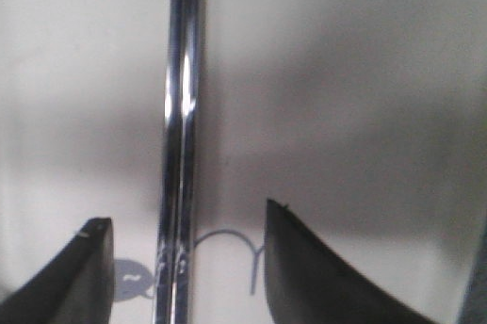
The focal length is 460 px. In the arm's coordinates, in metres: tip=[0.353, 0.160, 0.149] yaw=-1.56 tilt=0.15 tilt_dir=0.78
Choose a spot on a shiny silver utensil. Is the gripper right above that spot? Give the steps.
Shiny silver utensil: pixel (173, 249)
Going straight down, the gripper lands at: (204, 196)
Gap right in the picture ≈ -0.010 m
Gap up in the picture ≈ -0.018 m
Picture right, in the arm's axes = (cos(yaw), sin(yaw)) = (cos(-1.56), sin(-1.56)) = (0.011, -1.000)
Picture up, in the arm's axes = (-sin(yaw), cos(yaw)) = (1.000, 0.011)
Move = gap right · picture right + gap up · picture up = -0.010 · (0.011, -1.000) + (-0.018) · (1.000, 0.011) = (-0.018, 0.010) m
Goal = tip + move = (0.353, 0.160) + (-0.018, 0.010) = (0.335, 0.170) m
Length of the move = √((-0.018)² + 0.010²) = 0.021 m
Lined up (within 0.02 m)? 0.021 ≥ 0.02, so no
